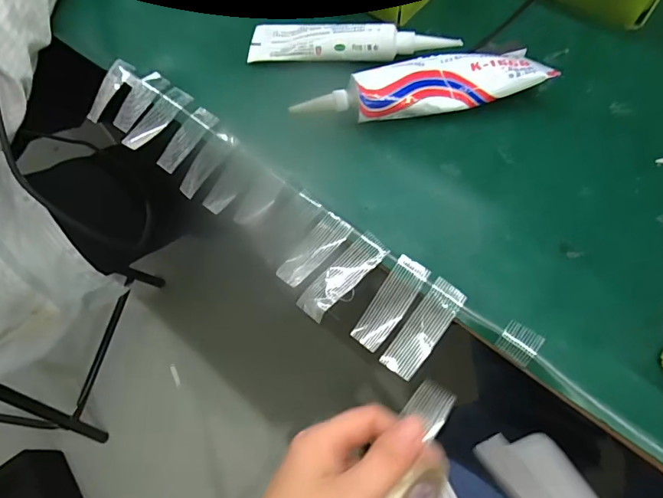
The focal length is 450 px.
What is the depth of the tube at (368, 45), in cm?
33.4
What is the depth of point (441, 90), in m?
0.291
